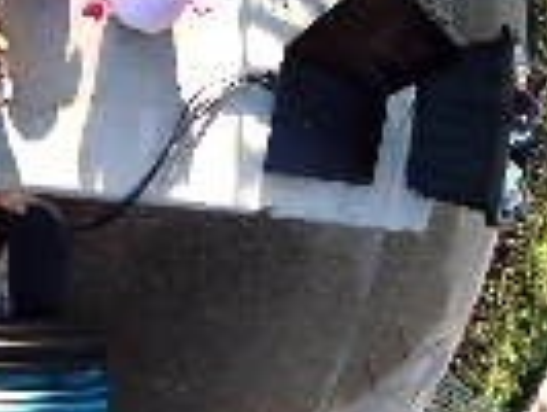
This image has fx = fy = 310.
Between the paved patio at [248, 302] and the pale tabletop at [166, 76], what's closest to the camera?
That's the pale tabletop.
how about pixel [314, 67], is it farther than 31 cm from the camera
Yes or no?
yes
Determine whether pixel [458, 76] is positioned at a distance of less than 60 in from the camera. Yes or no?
yes
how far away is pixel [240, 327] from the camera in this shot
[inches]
The depth is 51.2 in.
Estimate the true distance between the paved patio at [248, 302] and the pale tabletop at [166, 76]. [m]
I get 1.053 m.
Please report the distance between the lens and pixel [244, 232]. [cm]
Estimated at 121.8 cm.
